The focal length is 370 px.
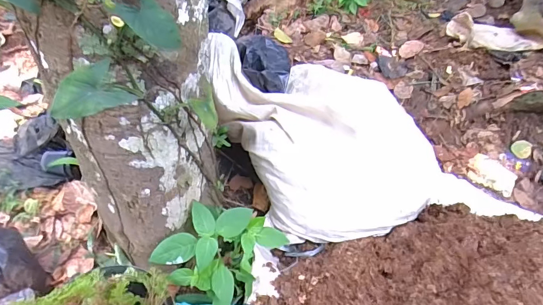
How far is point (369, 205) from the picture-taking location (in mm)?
796

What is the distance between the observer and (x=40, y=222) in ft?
3.103

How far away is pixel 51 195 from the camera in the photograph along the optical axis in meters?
1.004

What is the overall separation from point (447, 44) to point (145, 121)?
1370mm

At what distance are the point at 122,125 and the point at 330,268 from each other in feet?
1.619

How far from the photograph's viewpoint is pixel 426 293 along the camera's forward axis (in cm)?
67.8

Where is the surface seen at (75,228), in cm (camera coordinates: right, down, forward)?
(-50.0, 19.5, 93.7)

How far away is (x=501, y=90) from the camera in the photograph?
4.260 feet

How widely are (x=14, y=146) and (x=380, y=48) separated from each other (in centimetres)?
137.6

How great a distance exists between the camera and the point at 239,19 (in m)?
1.396

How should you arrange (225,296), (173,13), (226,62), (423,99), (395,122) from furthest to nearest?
(423,99)
(226,62)
(395,122)
(225,296)
(173,13)

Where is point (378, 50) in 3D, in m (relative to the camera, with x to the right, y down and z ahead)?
(0.455, -0.432, 1.562)

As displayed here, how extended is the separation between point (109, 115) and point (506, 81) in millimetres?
1335

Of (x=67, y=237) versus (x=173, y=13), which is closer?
(x=173, y=13)

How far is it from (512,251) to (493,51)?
105.6cm

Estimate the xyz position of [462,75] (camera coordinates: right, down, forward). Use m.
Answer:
(0.717, -0.288, 1.380)

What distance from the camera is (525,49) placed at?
144.6cm

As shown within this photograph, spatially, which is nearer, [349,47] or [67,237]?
[67,237]

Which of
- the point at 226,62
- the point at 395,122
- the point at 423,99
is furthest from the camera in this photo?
the point at 423,99

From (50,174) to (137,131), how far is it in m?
0.604

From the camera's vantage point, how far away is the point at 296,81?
983 millimetres

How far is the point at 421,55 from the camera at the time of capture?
4.945 feet

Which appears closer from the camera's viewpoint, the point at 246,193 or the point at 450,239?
the point at 450,239
